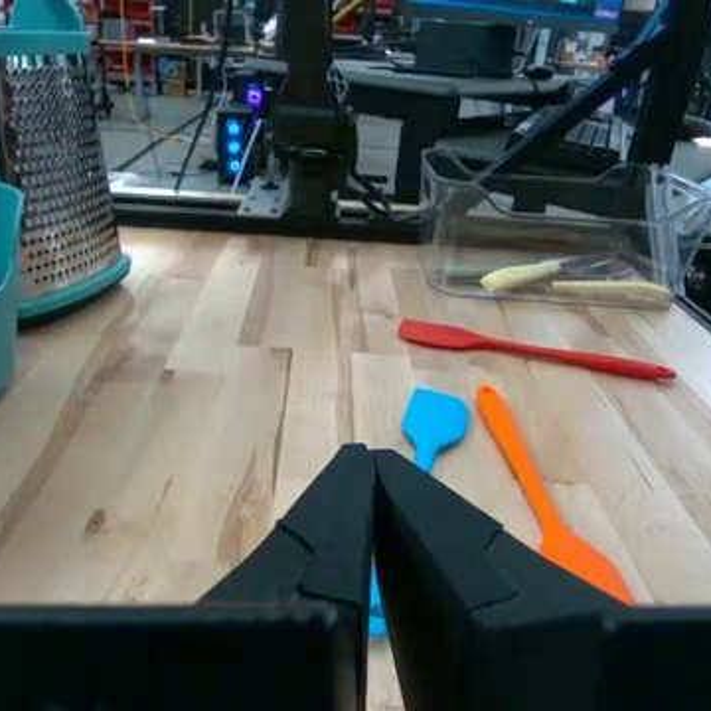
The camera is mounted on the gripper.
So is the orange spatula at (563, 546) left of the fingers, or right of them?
Right

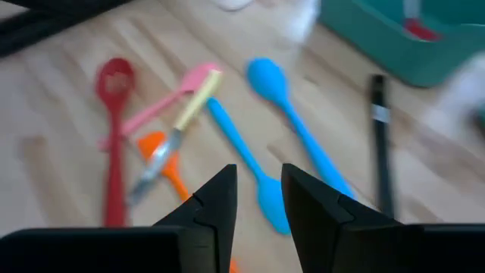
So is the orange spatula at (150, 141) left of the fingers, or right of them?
Left

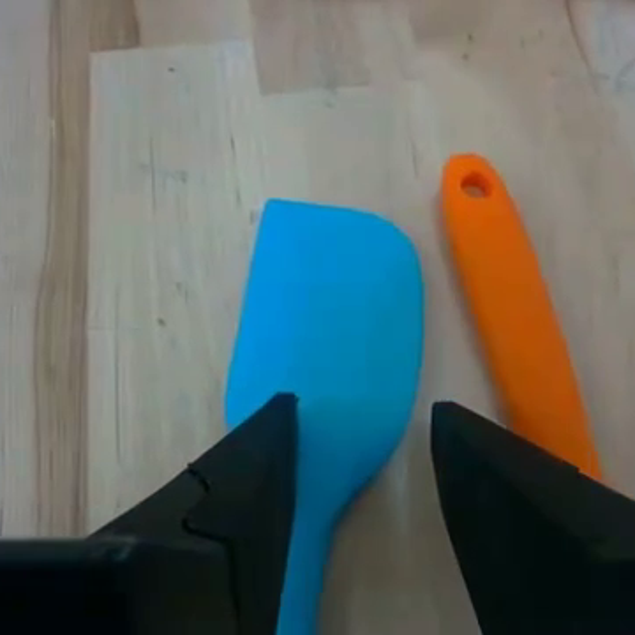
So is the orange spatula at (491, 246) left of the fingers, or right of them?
Right

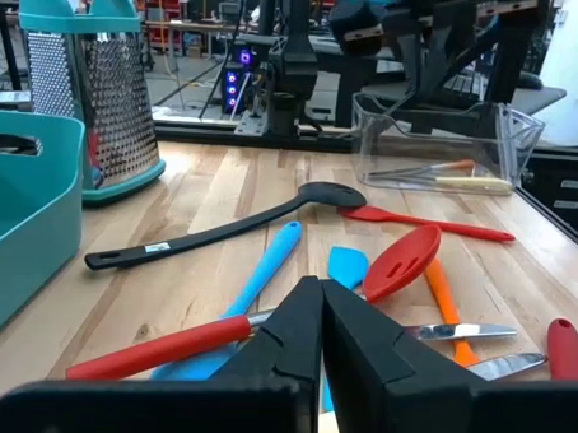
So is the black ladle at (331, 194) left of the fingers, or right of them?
Right

